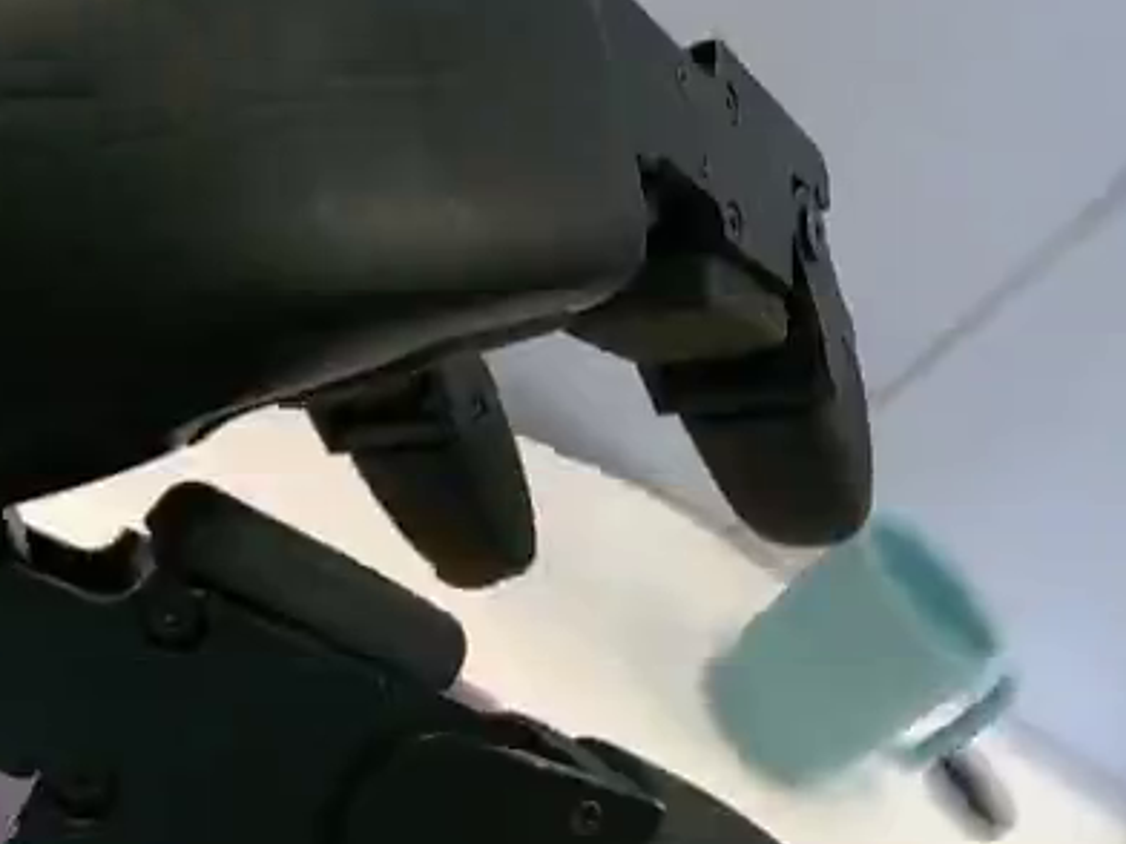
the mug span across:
11.3 centimeters.
